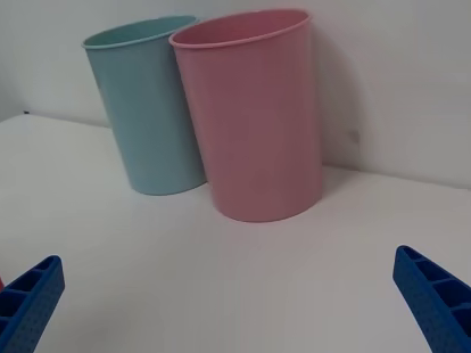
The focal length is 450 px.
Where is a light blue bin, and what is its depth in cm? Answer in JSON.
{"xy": [139, 80], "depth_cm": 56.3}
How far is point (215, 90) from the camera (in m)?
0.478
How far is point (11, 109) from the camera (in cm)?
121.2
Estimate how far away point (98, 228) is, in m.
0.592
